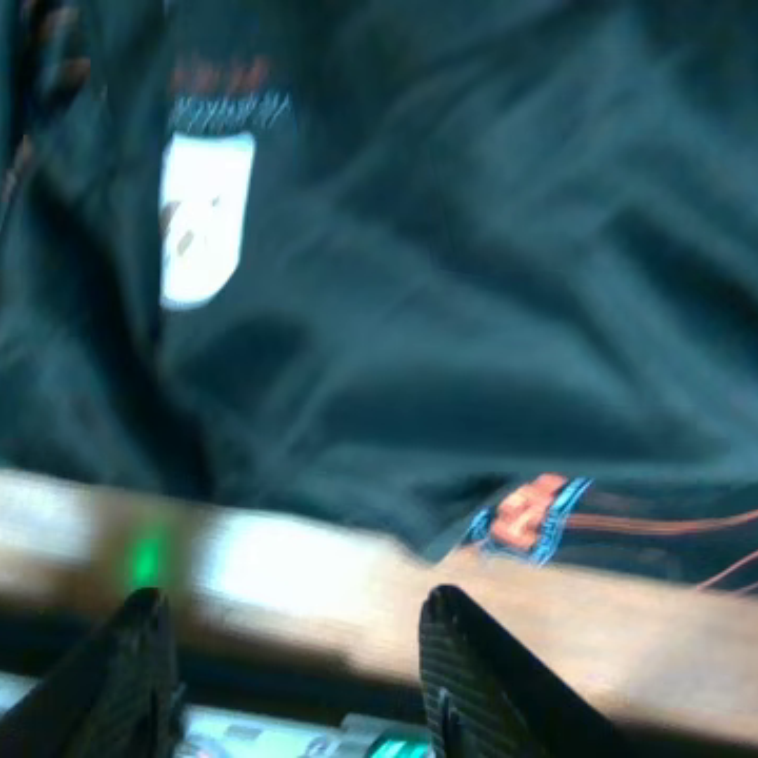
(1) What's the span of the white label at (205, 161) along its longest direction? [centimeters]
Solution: 4.3
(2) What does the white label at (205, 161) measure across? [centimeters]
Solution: 2.0
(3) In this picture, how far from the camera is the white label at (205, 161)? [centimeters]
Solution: 16.1
